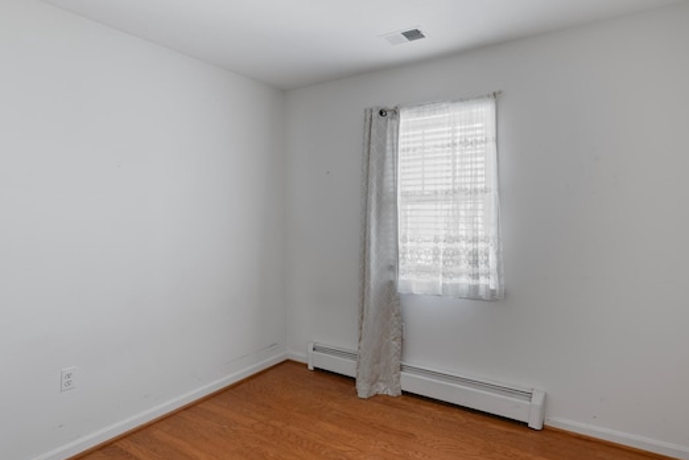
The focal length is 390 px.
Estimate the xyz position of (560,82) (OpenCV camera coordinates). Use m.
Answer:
(1.32, -0.90, 2.33)

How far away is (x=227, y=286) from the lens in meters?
3.14

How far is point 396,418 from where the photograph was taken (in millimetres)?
2580

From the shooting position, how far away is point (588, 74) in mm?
2244

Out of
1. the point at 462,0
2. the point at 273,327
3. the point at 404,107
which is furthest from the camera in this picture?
the point at 273,327

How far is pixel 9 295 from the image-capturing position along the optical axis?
2.01 m

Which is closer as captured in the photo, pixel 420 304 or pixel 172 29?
pixel 172 29

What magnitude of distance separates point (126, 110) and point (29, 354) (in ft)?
4.77

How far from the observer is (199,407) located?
2786mm

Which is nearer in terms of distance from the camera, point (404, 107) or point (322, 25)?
point (322, 25)

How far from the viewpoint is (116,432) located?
7.94 ft

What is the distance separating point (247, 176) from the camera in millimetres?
3280

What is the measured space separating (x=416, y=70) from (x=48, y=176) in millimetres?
2412

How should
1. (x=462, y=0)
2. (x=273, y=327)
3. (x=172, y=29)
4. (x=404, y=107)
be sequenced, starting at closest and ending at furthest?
(x=462, y=0), (x=172, y=29), (x=404, y=107), (x=273, y=327)

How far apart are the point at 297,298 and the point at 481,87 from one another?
7.57ft

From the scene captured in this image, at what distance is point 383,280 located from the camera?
2956mm

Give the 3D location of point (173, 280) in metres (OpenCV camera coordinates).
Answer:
(-1.17, 0.35, 2.74)

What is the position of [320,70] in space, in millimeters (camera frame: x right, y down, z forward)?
(-189, -1263, 3102)

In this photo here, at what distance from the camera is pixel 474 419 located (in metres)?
2.53

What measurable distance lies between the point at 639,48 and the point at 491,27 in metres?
0.81

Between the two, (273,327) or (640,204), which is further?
(273,327)

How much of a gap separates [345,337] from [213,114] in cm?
207

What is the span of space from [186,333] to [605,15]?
10.9ft
